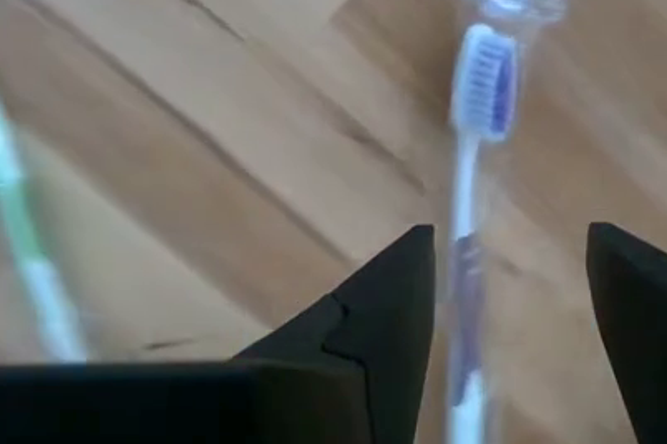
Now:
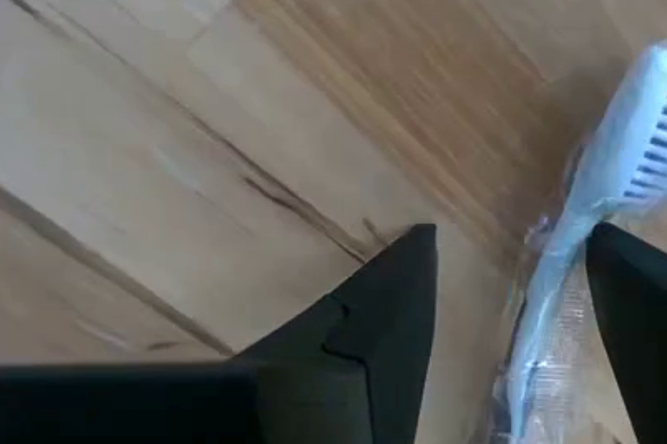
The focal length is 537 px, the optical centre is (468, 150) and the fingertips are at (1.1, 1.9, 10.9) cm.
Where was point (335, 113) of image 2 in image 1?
[389, 83]
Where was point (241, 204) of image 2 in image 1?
[331, 140]
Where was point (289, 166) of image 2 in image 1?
[363, 116]
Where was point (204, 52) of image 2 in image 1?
[319, 50]
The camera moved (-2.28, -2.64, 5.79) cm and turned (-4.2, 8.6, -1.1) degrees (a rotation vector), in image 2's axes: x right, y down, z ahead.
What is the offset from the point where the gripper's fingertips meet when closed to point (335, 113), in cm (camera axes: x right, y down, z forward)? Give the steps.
Match in image 1: (389, 83)
Lens distortion: small
Corrected for the turn = (389, 83) rotated by (4.2, -8.6, 1.1) degrees = (304, 37)
Disparity in y = 37 - 113 = -76 px
Pixels from centre = 37 - 150 = -113 px
Depth = (focal length × move down - pixels from centre × move ahead) / disparity = (537 × (-2.64) - (-113) × 5.79) / (-76) = (-1417.68 - (-654.27)) / (-76) = -763.41 / (-76) = 10.0 cm
Right of the camera = (x - centre x) × depth / focal length = (335 - 468) × 10.0 / 537 = -2.5 cm
Down from the camera = (y - centre y) × depth / focal length = (113 - 150) × 10.0 / 537 = -0.7 cm
From the fingertips = (right, down, depth) - fingertips = (-2.5, -0.7, 10.0) - (1.1, 1.9, 10.9) = (-3.6, -2.6, -0.9) cm
Would closing now pinch that exact spot? no
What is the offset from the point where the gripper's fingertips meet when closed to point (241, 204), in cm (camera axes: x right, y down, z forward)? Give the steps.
Match in image 1: (331, 140)
Lens distortion: small
Corrected for the turn = (331, 140) rotated by (4.2, -8.6, 1.1) degrees = (241, 95)
Disparity in y = 95 - 204 = -109 px
Pixels from centre = 95 - 150 = -55 px
Depth = (focal length × move down - pixels from centre × move ahead) / disparity = (537 × (-2.64) - (-55) × 5.79) / (-109) = (-1417.68 - (-318.45)) / (-109) = -1099.23 / (-109) = 10.1 cm
Right of the camera = (x - centre x) × depth / focal length = (241 - 468) × 10.1 / 537 = -4.3 cm
Down from the camera = (y - centre y) × depth / focal length = (204 - 150) × 10.1 / 537 = 1.0 cm
From the fingertips = (right, down, depth) - fingertips = (-4.3, 1.0, 10.1) - (1.1, 1.9, 10.9) = (-5.4, -0.9, -0.8) cm
Would closing now pinch that exact spot? no
